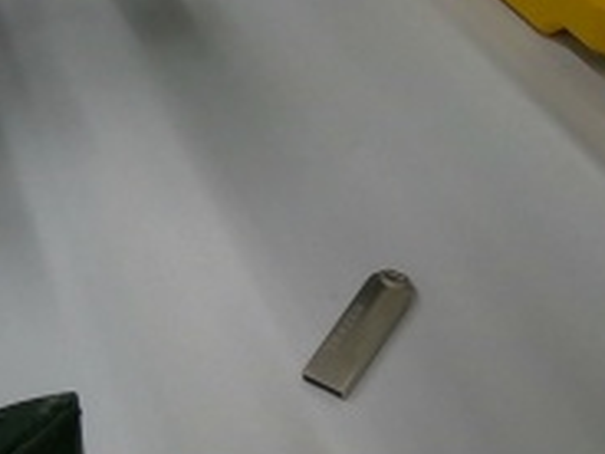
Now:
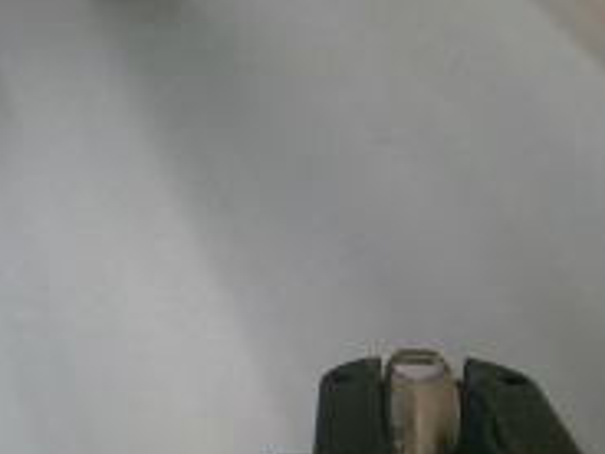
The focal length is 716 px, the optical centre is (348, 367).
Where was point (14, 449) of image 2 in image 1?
[97, 348]
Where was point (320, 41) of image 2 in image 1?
[314, 72]
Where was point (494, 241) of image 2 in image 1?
[437, 207]
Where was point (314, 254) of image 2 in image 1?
[308, 218]
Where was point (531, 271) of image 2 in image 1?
[461, 225]
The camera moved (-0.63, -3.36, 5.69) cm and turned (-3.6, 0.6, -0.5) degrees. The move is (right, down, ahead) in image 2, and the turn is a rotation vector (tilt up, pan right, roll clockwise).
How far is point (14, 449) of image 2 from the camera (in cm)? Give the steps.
Match in image 1: (97, 348)
Lens distortion: small
With the camera's turn undone = (97, 348) rotated by (3.6, -0.6, 0.5) degrees = (88, 300)
Disparity in y = 300 - 449 = -149 px
Pixels from centre = 300 - 367 = -67 px
Depth = (focal length · move down - pixels from centre · move ahead) / disparity = (716 · (-3.36) - (-67) · 5.69) / (-149) = (-2405.76 - (-381.23)) / (-149) = -2024.53 / (-149) = 13.6 cm
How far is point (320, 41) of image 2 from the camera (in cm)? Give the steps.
Match in image 1: (314, 72)
Lens distortion: small
With the camera's turn undone = (314, 72) rotated by (3.6, -0.6, 0.5) degrees = (308, 17)
Disparity in y = 17 - 41 = -24 px
Pixels from centre = 17 - 367 = -350 px
Depth = (focal length · move down - pixels from centre · move ahead) / disparity = (716 · (-3.36) - (-350) · 5.69) / (-24) = (-2405.76 - (-1991.5)) / (-24) = -414.26 / (-24) = 17.3 cm
